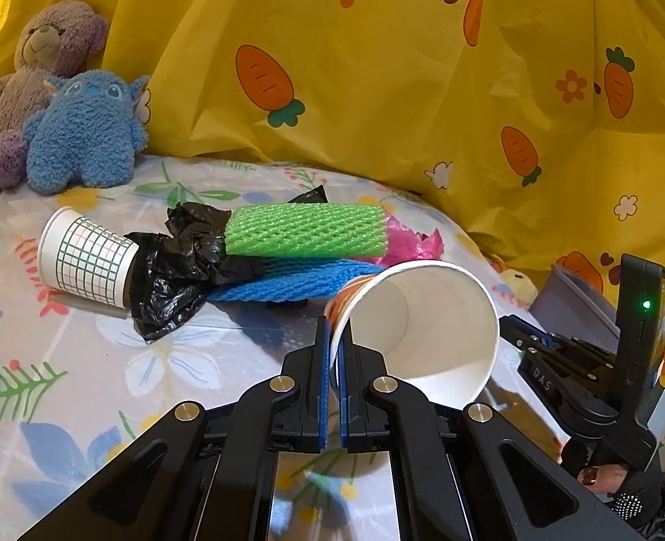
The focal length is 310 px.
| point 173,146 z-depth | 38.1 cm |
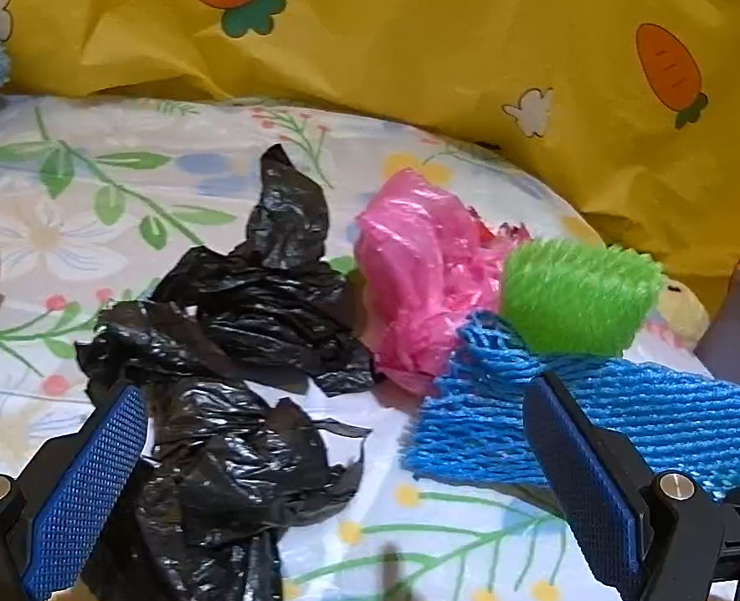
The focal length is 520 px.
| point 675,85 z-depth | 53.8 cm |
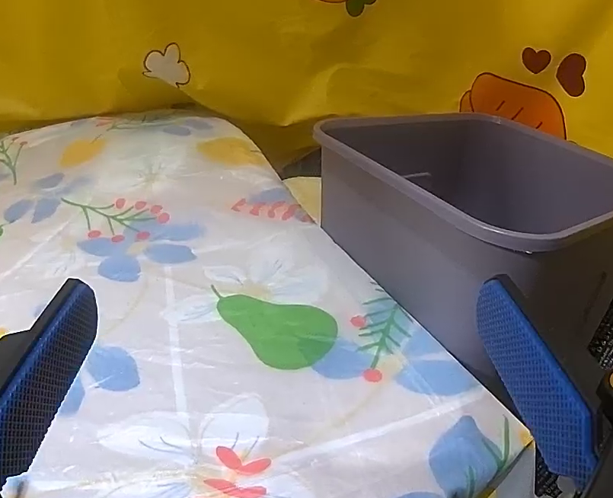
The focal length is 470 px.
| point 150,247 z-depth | 36.9 cm |
